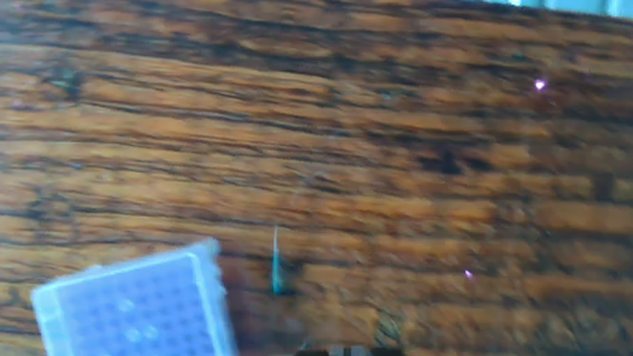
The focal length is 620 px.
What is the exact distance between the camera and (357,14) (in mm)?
382

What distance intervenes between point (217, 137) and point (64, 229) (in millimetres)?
109

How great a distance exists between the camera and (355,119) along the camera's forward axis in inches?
15.19

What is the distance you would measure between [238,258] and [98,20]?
166 mm

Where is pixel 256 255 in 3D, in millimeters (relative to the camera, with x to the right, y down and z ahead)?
(-37, 49, 393)

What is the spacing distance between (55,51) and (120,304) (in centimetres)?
15.8

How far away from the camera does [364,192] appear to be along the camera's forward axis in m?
0.389

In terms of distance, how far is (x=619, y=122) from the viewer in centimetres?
38.1

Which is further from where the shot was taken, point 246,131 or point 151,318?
point 246,131

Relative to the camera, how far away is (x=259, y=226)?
0.392m

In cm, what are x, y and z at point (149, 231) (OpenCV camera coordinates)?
(-10.2, 3.3, 39.4)

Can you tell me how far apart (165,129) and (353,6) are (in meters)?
0.137

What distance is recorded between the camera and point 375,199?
1.275 ft

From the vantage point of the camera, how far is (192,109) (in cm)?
38.9

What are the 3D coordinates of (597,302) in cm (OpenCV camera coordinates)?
(18.0, 8.0, 38.8)

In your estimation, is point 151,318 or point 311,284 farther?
point 311,284

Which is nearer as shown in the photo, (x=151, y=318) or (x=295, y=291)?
(x=151, y=318)

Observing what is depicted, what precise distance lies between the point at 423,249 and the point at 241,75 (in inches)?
6.16

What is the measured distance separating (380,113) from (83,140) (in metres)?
0.181

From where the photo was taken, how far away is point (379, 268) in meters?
0.391

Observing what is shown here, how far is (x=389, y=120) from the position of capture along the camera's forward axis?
0.385 m
